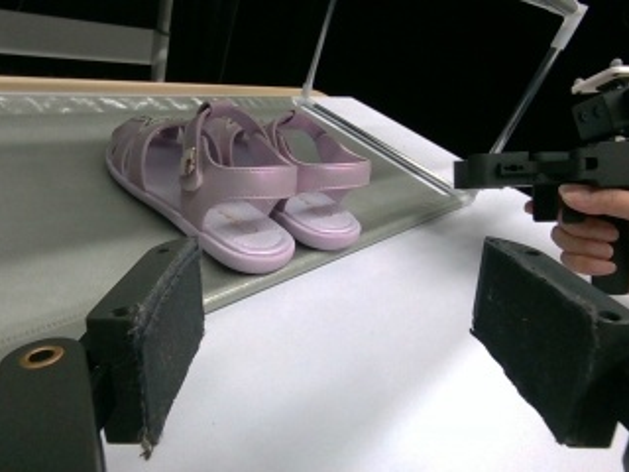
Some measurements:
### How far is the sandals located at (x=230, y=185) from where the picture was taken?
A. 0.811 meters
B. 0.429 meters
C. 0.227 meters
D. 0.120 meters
C

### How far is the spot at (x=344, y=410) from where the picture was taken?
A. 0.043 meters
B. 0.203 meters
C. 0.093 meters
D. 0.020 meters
B

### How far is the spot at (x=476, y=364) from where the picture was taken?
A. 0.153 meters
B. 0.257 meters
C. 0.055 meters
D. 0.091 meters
B

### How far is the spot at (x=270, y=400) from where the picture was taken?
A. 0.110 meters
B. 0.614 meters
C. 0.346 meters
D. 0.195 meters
D

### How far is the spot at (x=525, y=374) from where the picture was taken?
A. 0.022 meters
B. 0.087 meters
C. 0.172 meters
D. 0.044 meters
B

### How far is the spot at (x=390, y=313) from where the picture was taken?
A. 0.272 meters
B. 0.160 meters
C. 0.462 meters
A

